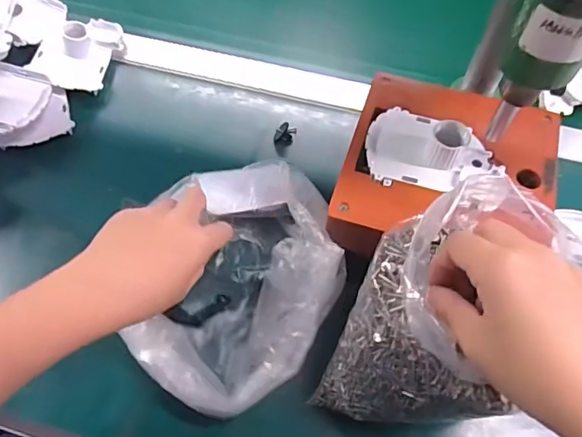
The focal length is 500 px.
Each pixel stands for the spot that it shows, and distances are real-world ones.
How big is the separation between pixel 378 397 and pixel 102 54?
417mm

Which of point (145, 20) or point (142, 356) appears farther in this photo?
point (145, 20)

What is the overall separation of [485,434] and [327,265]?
157mm

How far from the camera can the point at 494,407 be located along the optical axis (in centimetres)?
25.9

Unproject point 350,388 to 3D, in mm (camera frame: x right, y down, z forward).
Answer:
(38, 108, 318)

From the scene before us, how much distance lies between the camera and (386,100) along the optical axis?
0.395 metres

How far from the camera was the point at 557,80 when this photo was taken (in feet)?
0.893

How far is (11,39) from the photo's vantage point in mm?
479

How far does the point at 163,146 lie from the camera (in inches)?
18.57

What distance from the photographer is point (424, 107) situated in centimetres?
39.5

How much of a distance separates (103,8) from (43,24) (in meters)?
1.752

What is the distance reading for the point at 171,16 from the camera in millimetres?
2233

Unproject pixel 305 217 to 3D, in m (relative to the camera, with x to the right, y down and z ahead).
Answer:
(0.011, -0.001, 0.369)

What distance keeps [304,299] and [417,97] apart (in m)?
0.190

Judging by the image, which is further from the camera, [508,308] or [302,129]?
[302,129]

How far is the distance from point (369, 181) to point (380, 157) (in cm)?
2.1

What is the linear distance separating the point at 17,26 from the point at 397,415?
1.620 ft

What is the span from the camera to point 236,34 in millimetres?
2340

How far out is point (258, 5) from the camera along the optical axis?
2238 mm

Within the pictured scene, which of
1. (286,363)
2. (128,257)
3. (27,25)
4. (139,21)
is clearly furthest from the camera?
(139,21)

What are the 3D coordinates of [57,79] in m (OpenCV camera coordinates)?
(-0.220, -0.131, 0.468)

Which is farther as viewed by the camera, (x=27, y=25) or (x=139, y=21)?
(x=139, y=21)

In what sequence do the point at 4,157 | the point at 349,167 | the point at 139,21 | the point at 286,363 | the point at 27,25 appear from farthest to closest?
1. the point at 139,21
2. the point at 27,25
3. the point at 4,157
4. the point at 349,167
5. the point at 286,363
